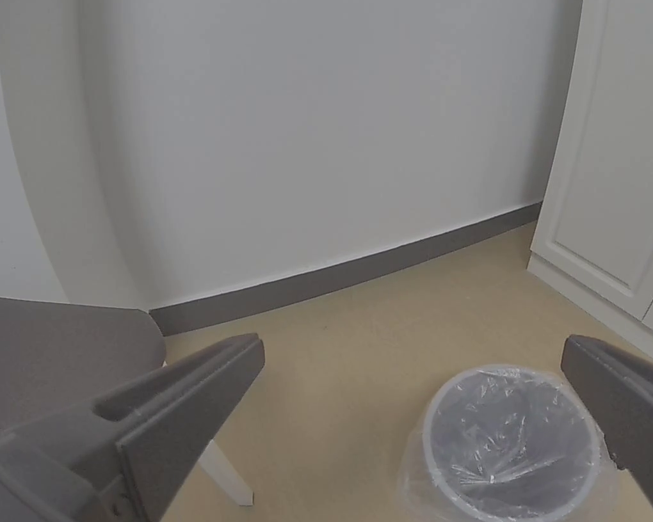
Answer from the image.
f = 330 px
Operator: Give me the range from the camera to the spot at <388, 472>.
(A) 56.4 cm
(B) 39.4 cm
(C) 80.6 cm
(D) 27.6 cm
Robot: (A) 56.4 cm
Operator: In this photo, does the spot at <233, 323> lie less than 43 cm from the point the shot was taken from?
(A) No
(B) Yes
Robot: (A) No
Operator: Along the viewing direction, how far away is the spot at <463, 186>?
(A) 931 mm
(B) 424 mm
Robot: (A) 931 mm
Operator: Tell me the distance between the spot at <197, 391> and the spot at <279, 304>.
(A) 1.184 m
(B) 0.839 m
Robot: (B) 0.839 m
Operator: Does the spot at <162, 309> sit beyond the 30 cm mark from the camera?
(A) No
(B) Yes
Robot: (B) Yes
